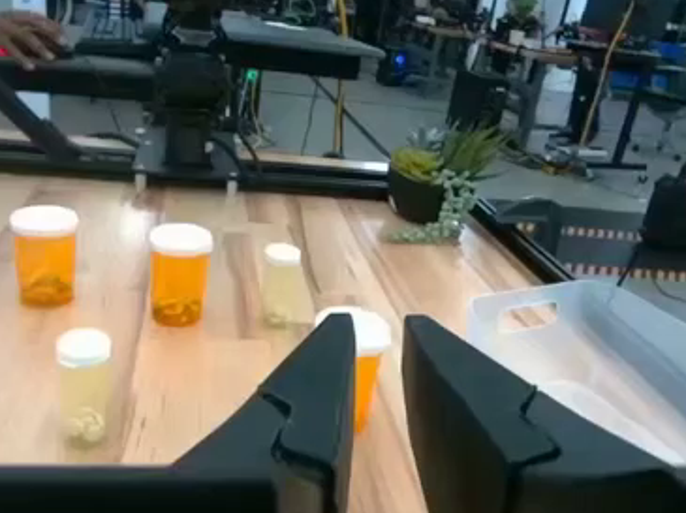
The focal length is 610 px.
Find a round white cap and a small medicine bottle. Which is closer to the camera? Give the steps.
Round white cap: at (36, 220), depth ≈ 43.7 cm
Small medicine bottle: at (81, 344), depth ≈ 31.6 cm
Compare the depths: 31.6 < 43.7
Closer: small medicine bottle
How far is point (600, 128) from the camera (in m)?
4.476
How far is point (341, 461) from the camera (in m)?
0.071
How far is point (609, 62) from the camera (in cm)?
406.6
